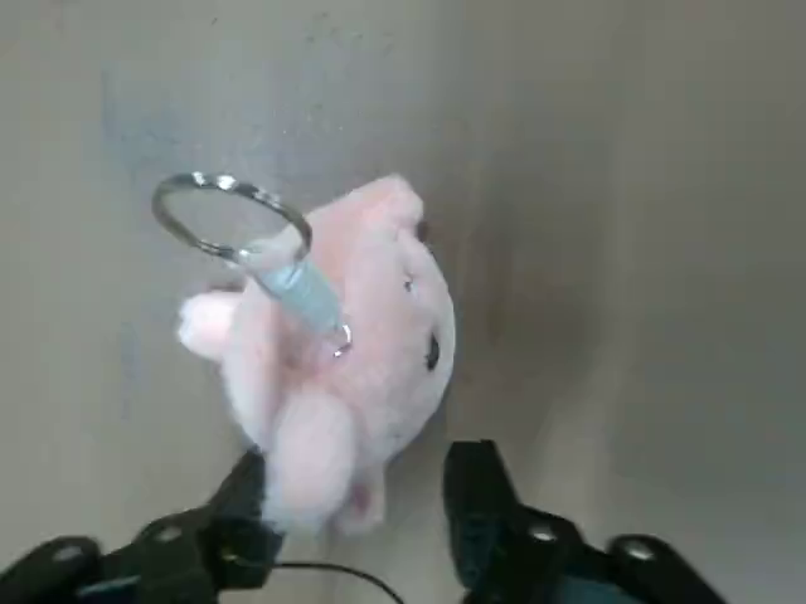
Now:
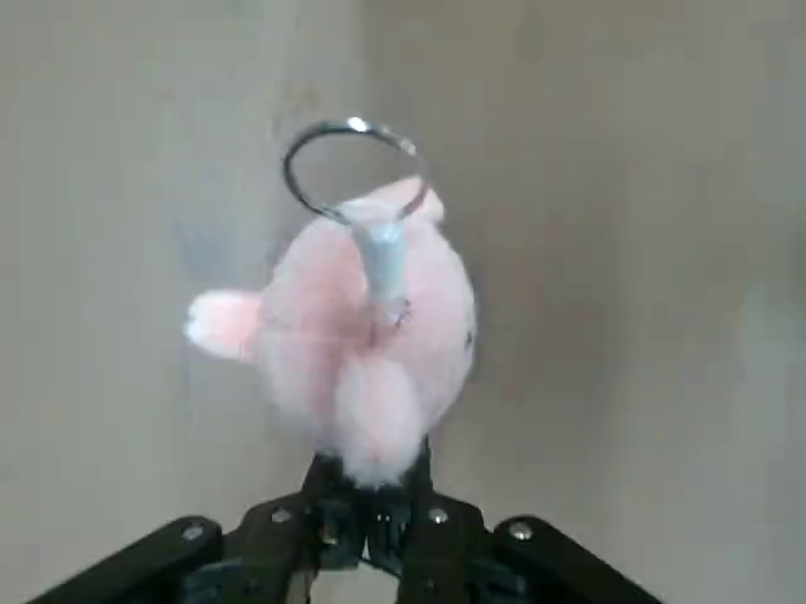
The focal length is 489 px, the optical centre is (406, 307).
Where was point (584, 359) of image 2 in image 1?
[780, 353]
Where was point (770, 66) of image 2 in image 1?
out of view
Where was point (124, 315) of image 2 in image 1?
[27, 248]
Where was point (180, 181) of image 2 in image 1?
[105, 23]
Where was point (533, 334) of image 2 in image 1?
[694, 306]
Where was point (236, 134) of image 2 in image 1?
out of view
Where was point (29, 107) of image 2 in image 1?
out of view
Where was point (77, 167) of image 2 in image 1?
out of view
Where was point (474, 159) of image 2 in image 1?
out of view
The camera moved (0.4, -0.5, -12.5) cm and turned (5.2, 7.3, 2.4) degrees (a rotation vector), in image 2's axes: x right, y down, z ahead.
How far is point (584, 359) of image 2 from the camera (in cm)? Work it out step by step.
Same point in image 1: (780, 353)
Lens distortion: small
With the camera's turn undone = (780, 353) rotated by (-5.2, -7.3, -2.4) degrees = (695, 379)
Parallax in x = 695 − 584 = 111 px
Pixels from centre = 695 − 406 = 289 px
Depth = (focal length × move right − pixels from centre × move ahead) / parallax = (489 × 0.4 − 289 × (-12.5)) / 111 = (195.6 − (-3612.5)) / 111 = 3808.1 / 111 = 34.3 cm
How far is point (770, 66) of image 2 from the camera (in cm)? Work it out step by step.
Same point in image 1: out of view, so can't triangulate
Estimated depth ≈ 34.8 cm
